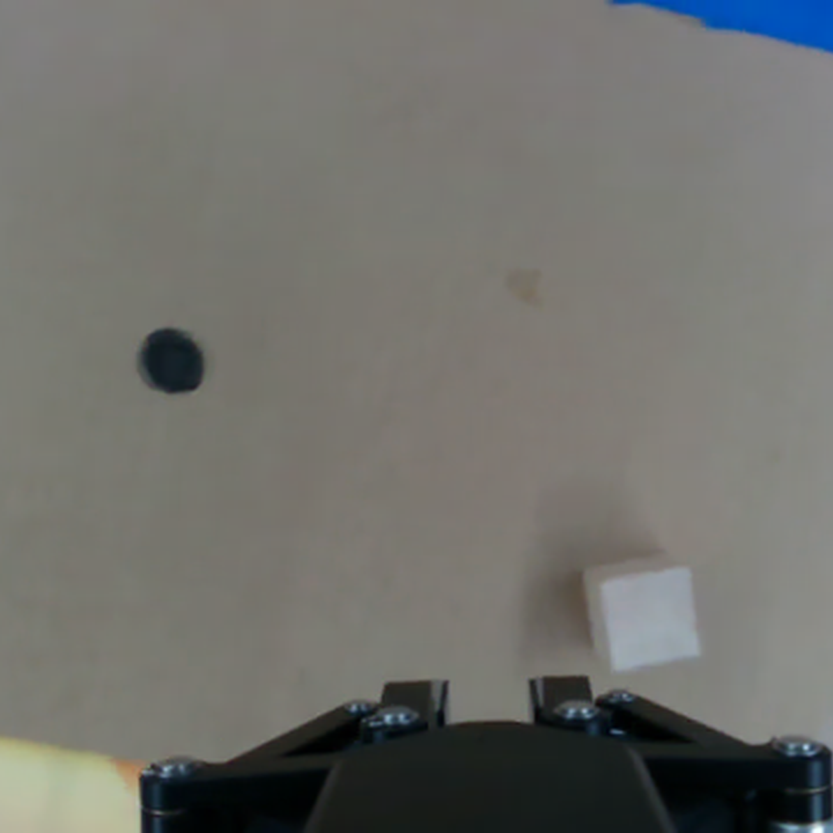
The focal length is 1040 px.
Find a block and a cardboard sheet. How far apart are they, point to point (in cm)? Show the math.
Block: at (639, 591), depth ~ 36.0 cm
Cardboard sheet: at (593, 262), depth ~ 36.9 cm
Difference in the image plane ~ 11.6 cm
Depth difference = 36.9 - 36.0 = 0.9 cm
Total distance = sqrt(difference in the image plane**2 + depth difference**2) = sqrt(11.6**2 + 0.9**2) = 11.6 cm
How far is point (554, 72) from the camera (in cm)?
36.8
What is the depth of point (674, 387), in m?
0.373
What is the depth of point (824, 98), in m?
0.377
